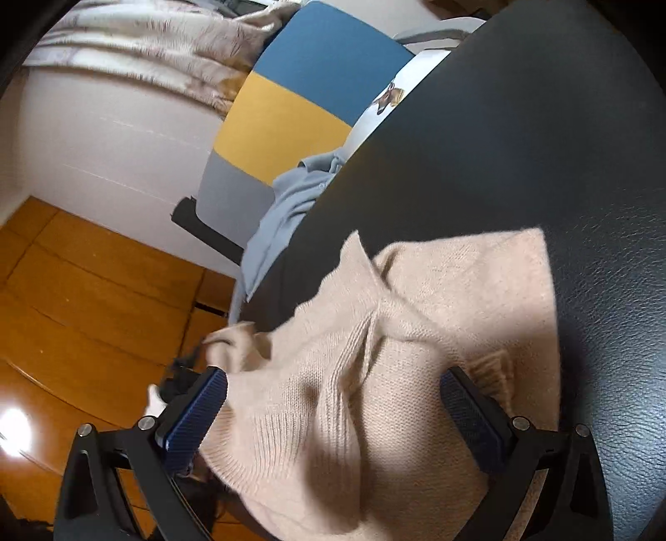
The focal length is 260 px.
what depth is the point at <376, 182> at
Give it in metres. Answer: 0.294 metres or so.
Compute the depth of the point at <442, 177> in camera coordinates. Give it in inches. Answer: I'd say 7.8 inches.
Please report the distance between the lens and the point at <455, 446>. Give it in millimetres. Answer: Somewhere near 87 millimetres.
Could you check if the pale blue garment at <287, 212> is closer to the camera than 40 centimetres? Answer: no
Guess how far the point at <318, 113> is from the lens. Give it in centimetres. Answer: Approximately 72.8 centimetres.
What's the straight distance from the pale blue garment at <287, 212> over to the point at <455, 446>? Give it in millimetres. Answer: Estimated: 795 millimetres.
